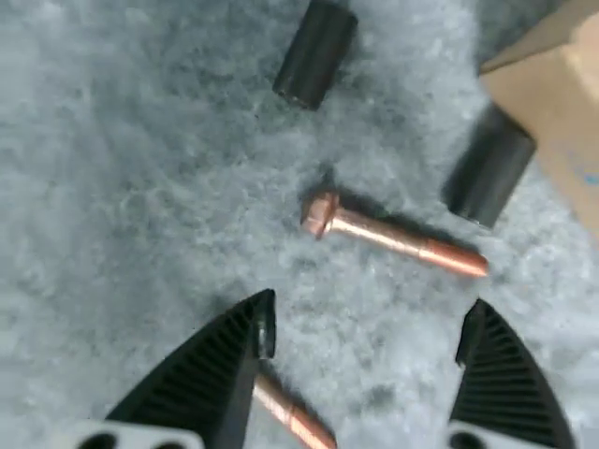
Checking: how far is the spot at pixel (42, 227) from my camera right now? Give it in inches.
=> 6.4 in
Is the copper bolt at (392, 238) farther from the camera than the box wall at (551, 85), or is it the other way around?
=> the copper bolt
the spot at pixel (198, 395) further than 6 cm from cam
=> yes
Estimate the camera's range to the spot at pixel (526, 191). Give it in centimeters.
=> 16.4 cm
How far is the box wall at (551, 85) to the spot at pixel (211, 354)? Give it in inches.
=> 4.6 in
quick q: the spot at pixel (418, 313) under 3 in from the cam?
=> no
